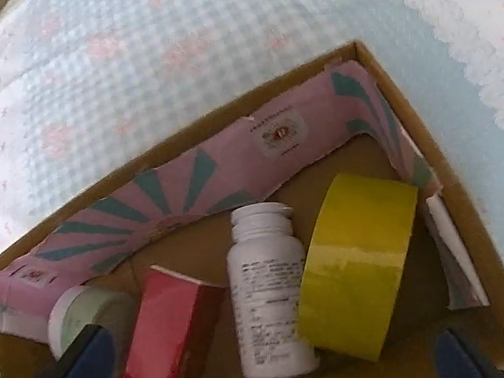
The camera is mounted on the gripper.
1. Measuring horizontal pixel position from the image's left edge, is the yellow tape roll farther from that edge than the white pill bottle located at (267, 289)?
yes
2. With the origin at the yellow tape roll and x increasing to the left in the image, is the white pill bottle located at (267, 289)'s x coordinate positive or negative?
positive
